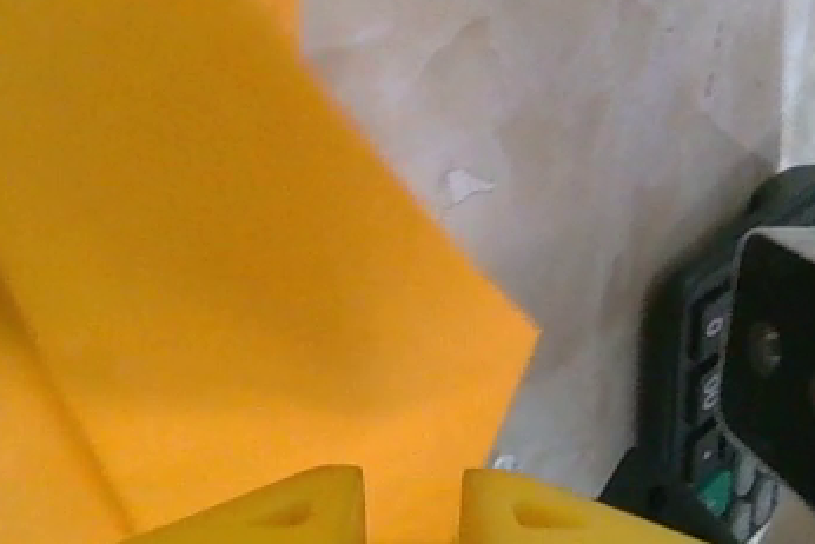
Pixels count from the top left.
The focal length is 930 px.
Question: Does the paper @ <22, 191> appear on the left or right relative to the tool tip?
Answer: Left

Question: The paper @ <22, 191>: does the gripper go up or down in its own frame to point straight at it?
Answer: Up

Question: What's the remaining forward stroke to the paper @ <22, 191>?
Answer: 21 mm

